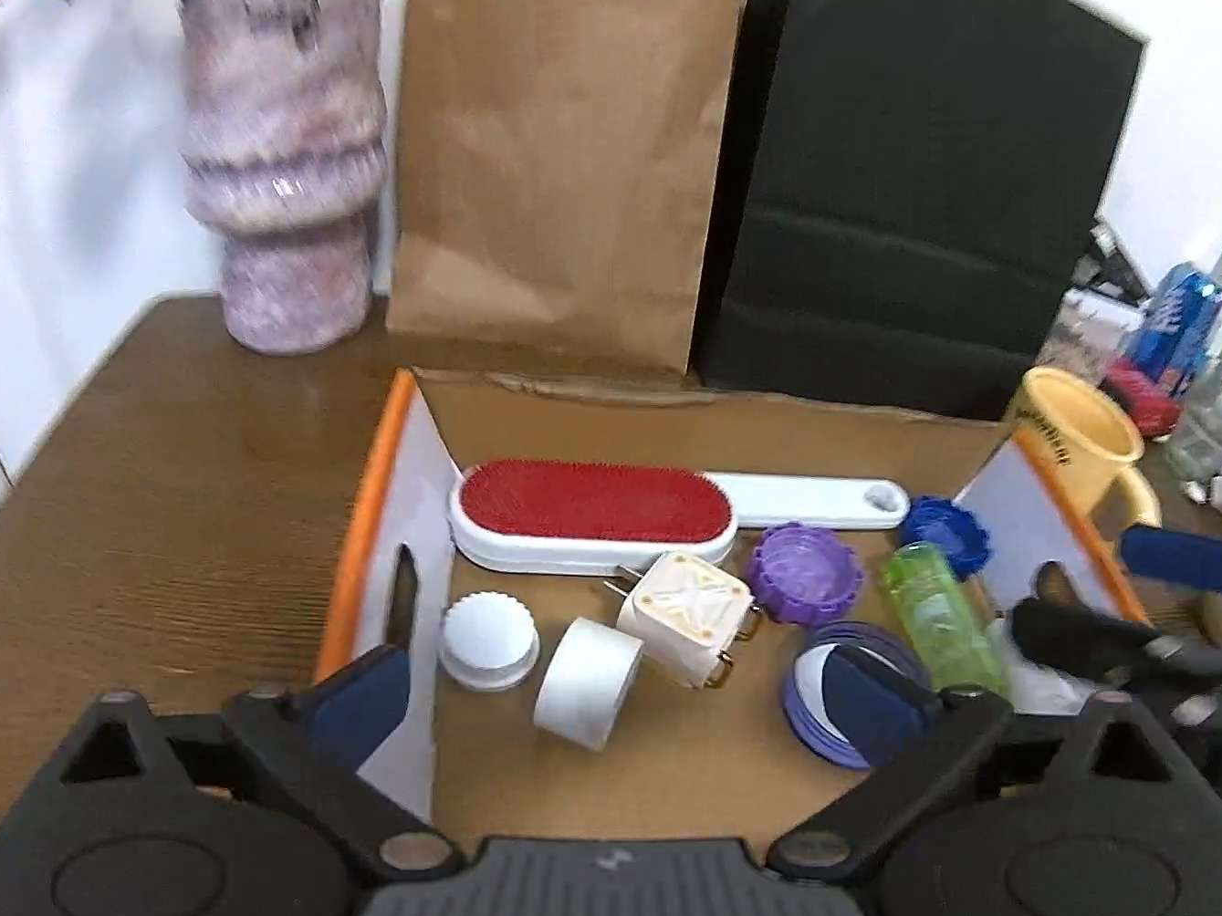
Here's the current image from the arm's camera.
If the ratio of the length of the brown bag at (563, 79) to the length of the white tape roll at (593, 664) were reported as less than 1, would that be an error? Yes
Which is nearer to bumping into the top border of the picture: the white tape roll or the yellow mug? The yellow mug
If someone named the wrong side of the white tape roll for the yellow mug from the camera's view, which side would a correction say: left or right? Right
If the white tape roll were spun around to face directly toward the yellow mug, which side of the picture would it be facing, right or left? Right
Scanning upward from the bottom edge of the image, which of the white tape roll or the yellow mug do you hit first? The white tape roll
If someone assumed the brown bag at (563, 79) was exactly as large as the white tape roll, would they underestimate or overestimate the size of the brown bag at (563, 79)? Underestimate
